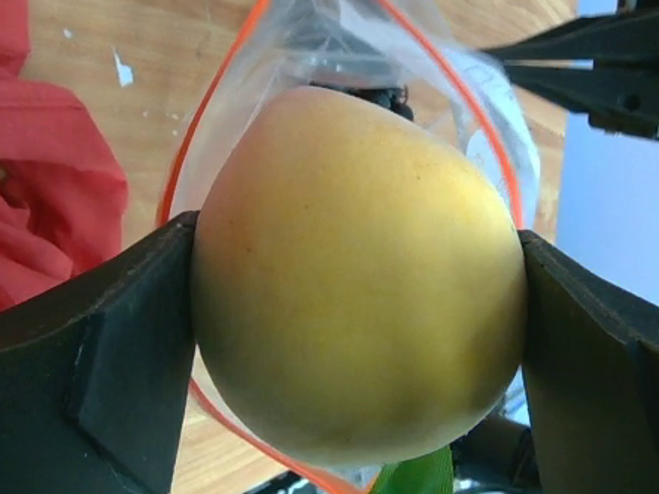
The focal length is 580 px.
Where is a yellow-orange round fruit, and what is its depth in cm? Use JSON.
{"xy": [360, 272], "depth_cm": 10.5}
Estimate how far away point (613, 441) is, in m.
0.084
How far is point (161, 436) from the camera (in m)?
0.109
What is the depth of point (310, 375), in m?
0.104
